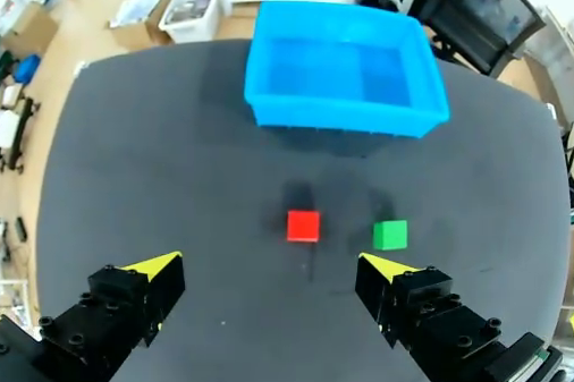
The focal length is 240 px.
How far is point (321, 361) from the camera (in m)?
0.216
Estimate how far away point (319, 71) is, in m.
0.309
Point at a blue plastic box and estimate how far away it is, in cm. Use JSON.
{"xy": [348, 67], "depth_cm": 30.8}
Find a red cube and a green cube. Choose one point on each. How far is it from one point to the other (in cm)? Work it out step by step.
Red cube: at (303, 222), depth: about 23.4 cm
Green cube: at (389, 234), depth: about 22.3 cm
Offset across the image: about 9.4 cm
Depth offset = 23.4 - 22.3 = 1.1 cm
Total distance = sqrt(offset across the image^2 + depth offset^2) = sqrt(9.4^2 + 1.1^2) = 9.5 cm
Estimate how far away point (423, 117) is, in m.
0.215
